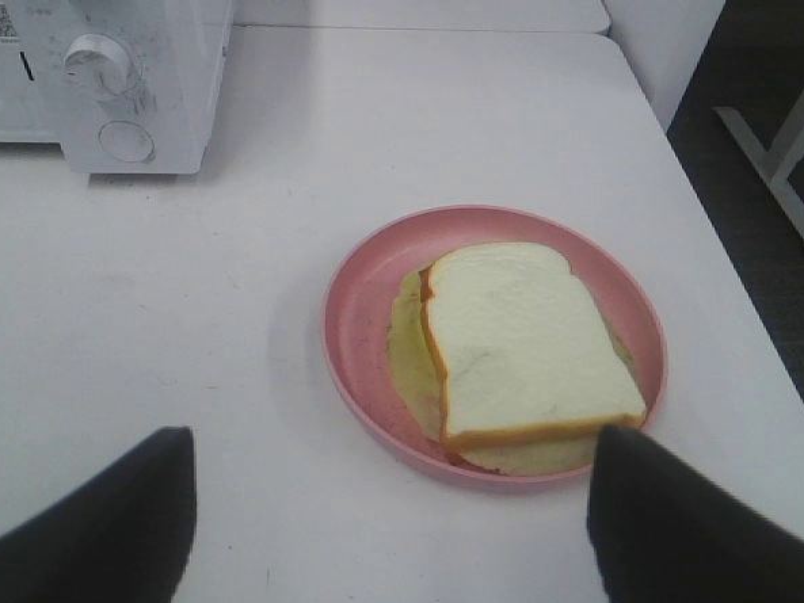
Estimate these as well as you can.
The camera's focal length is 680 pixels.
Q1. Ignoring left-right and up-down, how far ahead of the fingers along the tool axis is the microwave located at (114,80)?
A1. The gripper's remaining advance to be level with the microwave located at (114,80) is 34.8 cm.

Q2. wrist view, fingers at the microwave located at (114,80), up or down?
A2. In image space, the end effector points at the microwave located at (114,80) after moving up.

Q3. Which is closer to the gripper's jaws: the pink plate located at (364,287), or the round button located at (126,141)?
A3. Looking at the pink plate located at (364,287) and the round button located at (126,141), the one closer to the robot's fingers is the pink plate.

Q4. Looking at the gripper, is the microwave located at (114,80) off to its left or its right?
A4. Compared with the jaws, the microwave located at (114,80) is off to the left.

